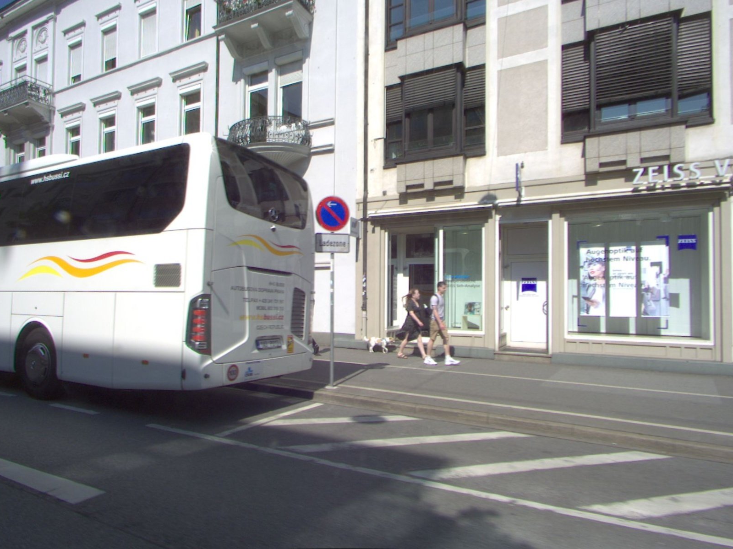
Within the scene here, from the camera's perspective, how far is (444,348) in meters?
10.2

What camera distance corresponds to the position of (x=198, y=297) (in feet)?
16.5

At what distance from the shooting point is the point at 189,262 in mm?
5083

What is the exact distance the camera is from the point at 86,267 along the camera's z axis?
5907mm

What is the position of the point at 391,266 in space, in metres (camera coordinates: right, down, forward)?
(0.68, -0.20, 12.75)

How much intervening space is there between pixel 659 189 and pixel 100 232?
10397 mm

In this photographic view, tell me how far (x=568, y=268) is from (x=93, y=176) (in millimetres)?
9609

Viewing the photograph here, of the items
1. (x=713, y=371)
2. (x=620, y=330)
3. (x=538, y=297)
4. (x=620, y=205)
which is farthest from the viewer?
(x=538, y=297)

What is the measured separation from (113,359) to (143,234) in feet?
5.18

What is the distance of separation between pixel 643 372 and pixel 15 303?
1157 cm

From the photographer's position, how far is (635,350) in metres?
9.89

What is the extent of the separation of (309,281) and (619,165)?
7.41m

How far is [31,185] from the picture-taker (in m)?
6.71

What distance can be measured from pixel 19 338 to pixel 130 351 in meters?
2.75

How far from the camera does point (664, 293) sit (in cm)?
1020

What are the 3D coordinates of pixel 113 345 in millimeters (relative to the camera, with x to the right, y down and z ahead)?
(-3212, 866, 5523)

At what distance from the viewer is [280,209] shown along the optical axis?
659cm

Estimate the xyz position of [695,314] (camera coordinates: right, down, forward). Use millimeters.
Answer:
(7326, 864, 10484)

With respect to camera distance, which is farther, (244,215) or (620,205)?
(620,205)

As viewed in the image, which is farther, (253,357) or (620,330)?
(620,330)

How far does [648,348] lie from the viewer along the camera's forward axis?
9.78m

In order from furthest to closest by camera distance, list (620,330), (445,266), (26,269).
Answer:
(445,266)
(620,330)
(26,269)

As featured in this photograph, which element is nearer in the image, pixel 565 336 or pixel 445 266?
pixel 565 336
